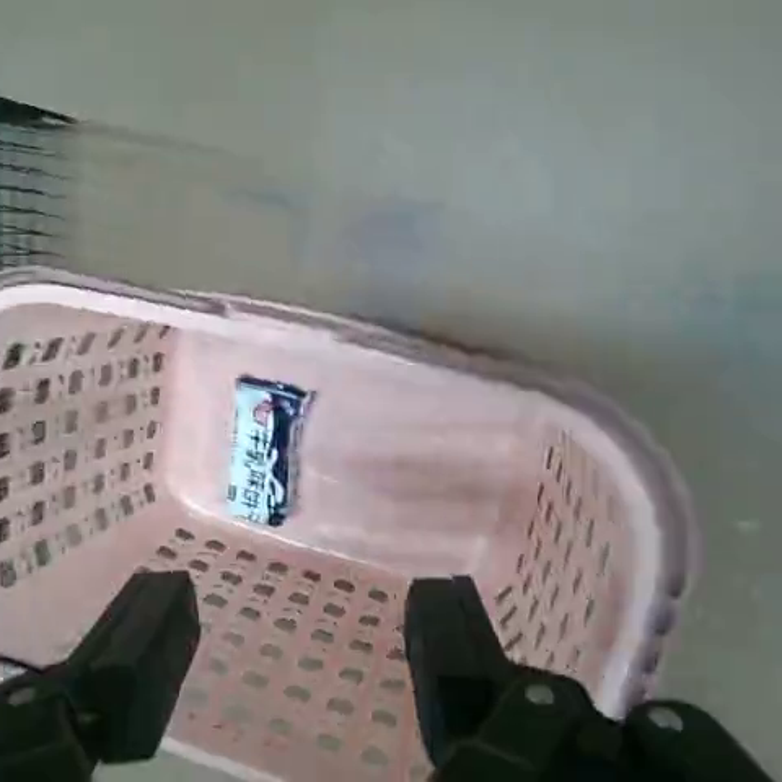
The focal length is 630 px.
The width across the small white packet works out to 40mm.
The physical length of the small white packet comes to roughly 90mm.
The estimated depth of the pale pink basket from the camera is 385mm.
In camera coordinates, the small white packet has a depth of 384mm.
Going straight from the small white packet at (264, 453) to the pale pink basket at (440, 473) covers 108mm.
